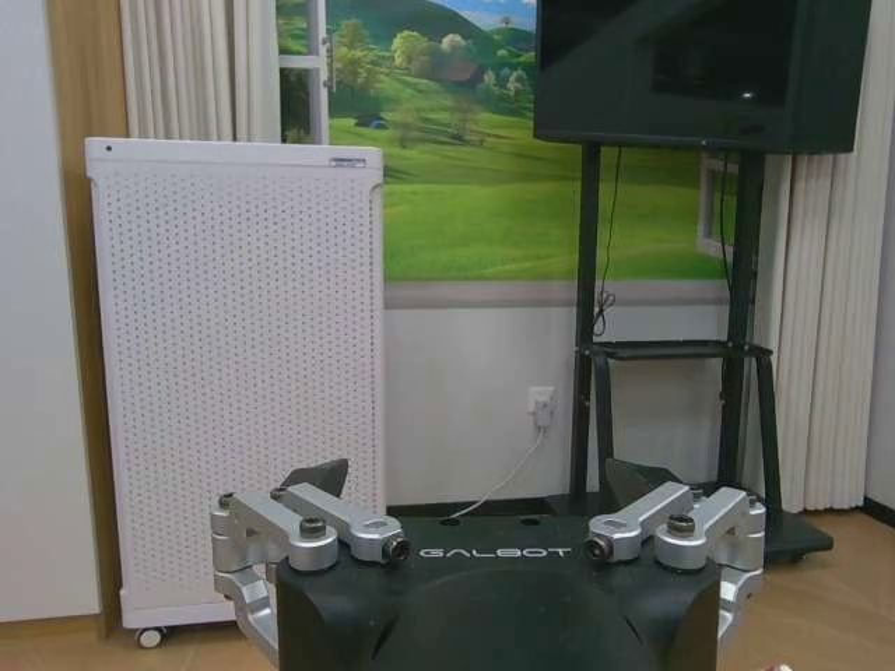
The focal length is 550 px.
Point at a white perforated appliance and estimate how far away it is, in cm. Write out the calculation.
Pixel: (239, 379)
Opposite edges: (107, 383), (383, 381)
Apparent size = √((383 - 107)² + (383 - 381)²) = 276 px
Actual size ≈ 55.5 cm
Distance = focal length · actual size / apparent size = 550 · 55.5 / 276 = 110.6 cm
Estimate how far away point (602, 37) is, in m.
1.394
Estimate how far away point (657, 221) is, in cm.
176.3
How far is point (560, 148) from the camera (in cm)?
168.5
